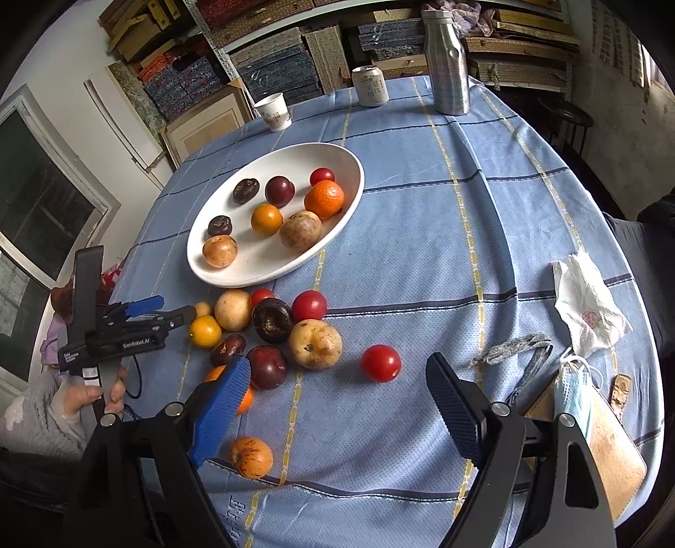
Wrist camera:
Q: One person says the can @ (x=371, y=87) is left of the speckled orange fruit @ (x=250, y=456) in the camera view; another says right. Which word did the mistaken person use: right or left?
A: Left.
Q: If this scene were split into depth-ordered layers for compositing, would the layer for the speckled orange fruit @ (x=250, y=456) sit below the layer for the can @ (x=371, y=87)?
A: No.
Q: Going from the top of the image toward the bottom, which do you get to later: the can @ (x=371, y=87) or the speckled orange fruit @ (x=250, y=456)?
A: The speckled orange fruit.
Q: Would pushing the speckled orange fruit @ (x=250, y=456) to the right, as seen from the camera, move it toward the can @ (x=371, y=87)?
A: Yes.
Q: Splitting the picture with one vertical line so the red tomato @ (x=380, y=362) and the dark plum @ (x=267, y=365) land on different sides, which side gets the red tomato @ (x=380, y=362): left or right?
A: Right.
